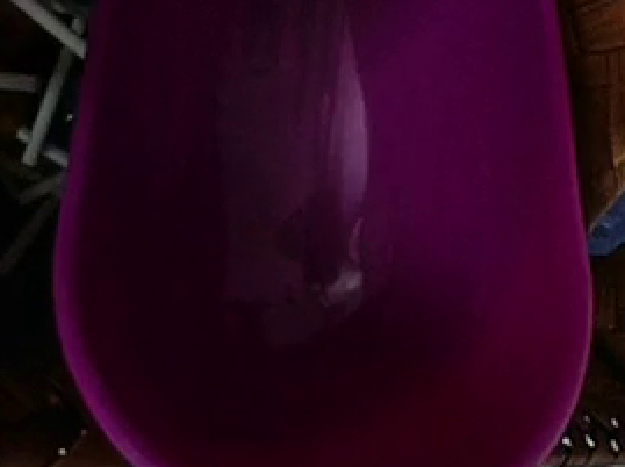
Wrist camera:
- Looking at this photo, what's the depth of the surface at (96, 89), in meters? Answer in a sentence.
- The surface at (96, 89) appears at a camera distance of 0.087 m.
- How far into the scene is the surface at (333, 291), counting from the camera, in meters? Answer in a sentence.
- The surface at (333, 291) is at a depth of 0.110 m.
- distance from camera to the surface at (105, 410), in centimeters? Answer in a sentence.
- From where the picture was taken, the surface at (105, 410) is about 7.0 cm away.
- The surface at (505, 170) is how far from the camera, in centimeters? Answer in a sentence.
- The surface at (505, 170) sits 9.8 cm from the camera.
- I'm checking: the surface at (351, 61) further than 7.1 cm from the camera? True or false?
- true
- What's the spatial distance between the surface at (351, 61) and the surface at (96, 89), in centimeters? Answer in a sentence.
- Measured in 3D, the distance from the surface at (351, 61) to the surface at (96, 89) is 4.3 cm.
